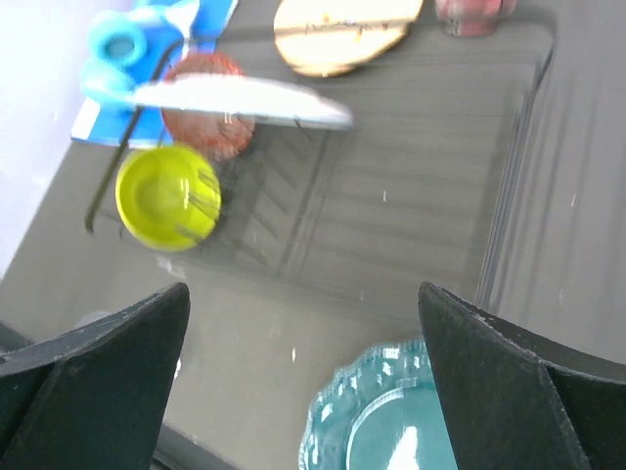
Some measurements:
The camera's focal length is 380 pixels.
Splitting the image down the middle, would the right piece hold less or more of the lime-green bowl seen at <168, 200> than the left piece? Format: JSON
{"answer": "less"}
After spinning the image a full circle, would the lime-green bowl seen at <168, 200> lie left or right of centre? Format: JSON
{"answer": "left"}
